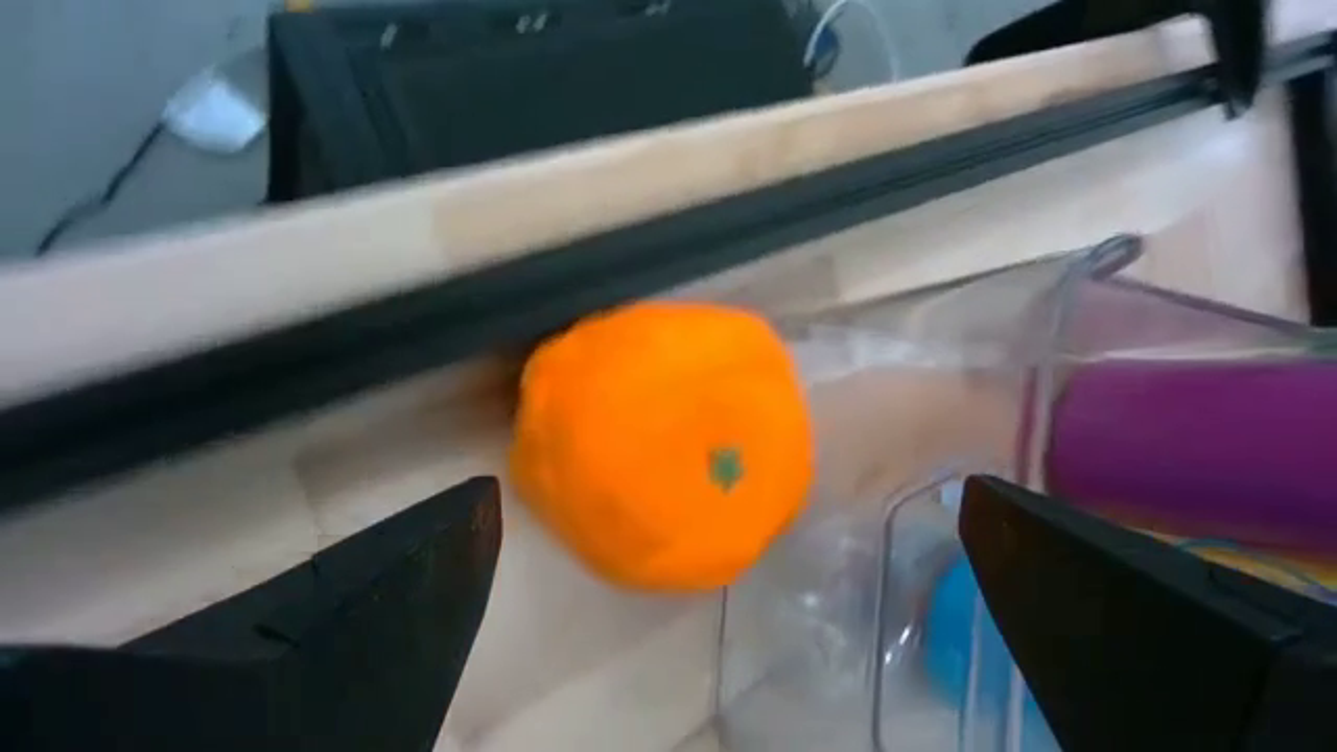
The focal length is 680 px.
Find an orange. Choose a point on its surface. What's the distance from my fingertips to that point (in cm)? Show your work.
Where the fingertips would meet: at (737, 501), depth ≈ 11.0 cm
Orange: at (665, 441), depth ≈ 13.9 cm
Forward = object depth - fingertip depth = 13.9 - 11.0 = 2.9 cm
Right of the fingertips ≈ -1.2 cm
Down from the fingertips ≈ -0.7 cm
Distance = √(forward² + right² + down²) = √(2.9² + (-1.2)² + (-0.7)²) = 3.2 cm
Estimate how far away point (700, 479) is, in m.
0.144
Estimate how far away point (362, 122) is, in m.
0.416
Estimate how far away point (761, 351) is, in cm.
15.1
